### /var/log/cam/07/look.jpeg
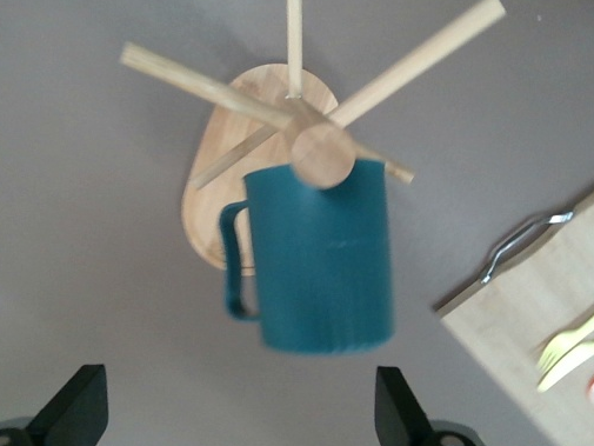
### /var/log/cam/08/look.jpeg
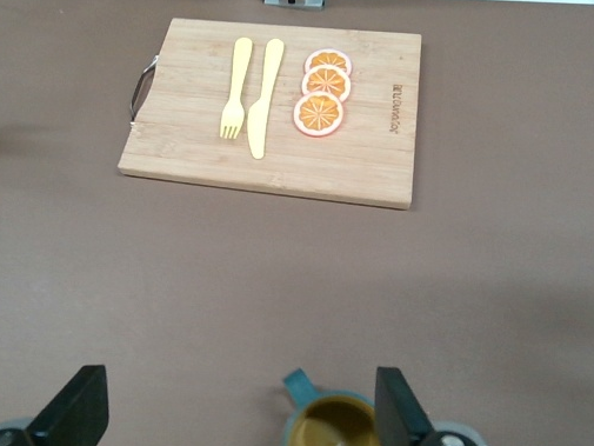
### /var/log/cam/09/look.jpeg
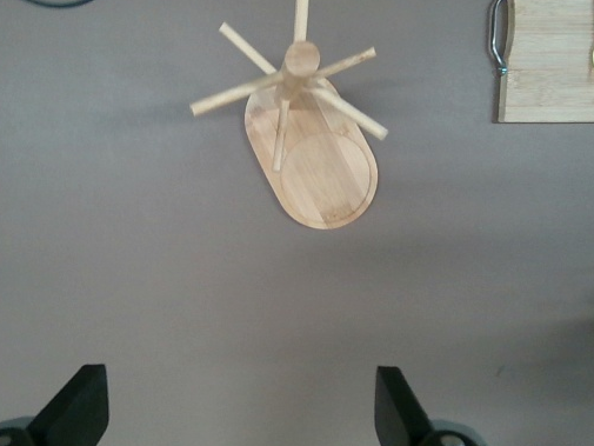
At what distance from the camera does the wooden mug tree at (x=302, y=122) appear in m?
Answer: 0.594 m
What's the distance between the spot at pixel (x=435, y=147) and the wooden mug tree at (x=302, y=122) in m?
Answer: 0.183 m
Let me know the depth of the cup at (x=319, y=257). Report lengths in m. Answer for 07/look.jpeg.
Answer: 0.220 m
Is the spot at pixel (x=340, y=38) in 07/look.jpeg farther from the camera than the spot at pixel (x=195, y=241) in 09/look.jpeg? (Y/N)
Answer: N
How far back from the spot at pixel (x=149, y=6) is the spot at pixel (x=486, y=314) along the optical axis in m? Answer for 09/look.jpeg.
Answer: 0.107 m
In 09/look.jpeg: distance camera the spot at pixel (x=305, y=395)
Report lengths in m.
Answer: 0.668 m
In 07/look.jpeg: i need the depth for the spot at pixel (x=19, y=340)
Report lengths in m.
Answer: 0.504 m
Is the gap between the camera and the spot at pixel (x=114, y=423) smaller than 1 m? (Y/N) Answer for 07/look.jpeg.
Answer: Y
